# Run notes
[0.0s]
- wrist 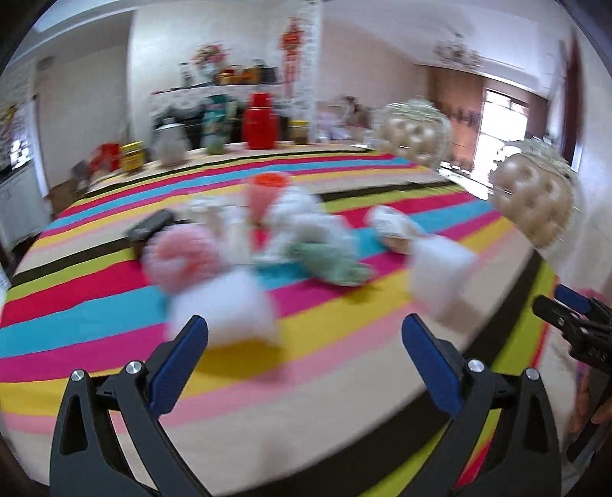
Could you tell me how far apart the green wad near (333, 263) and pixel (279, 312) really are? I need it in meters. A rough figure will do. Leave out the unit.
0.08
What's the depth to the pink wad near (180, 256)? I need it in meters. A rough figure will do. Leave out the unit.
0.20
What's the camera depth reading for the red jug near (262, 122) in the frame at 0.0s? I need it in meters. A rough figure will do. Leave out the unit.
0.81
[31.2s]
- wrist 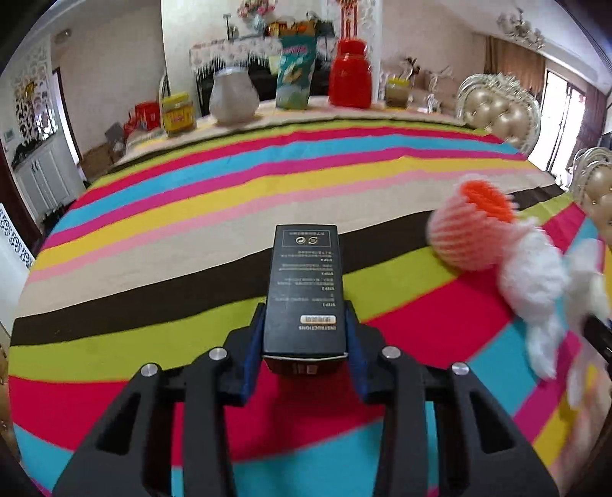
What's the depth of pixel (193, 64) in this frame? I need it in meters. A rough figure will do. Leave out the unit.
1.41
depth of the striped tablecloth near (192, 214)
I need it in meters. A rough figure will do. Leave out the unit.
0.25
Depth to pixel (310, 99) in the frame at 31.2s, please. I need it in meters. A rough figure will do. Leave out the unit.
0.71
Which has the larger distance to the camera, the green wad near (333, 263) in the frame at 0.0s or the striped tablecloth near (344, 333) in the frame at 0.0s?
green wad
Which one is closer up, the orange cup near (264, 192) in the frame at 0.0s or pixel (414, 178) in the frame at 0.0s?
orange cup near (264, 192) in the frame at 0.0s
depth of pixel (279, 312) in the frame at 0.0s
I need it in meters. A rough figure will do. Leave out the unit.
0.23
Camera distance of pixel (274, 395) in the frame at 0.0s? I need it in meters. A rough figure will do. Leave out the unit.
0.16
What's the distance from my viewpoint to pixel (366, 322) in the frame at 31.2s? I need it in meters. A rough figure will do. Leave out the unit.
0.16
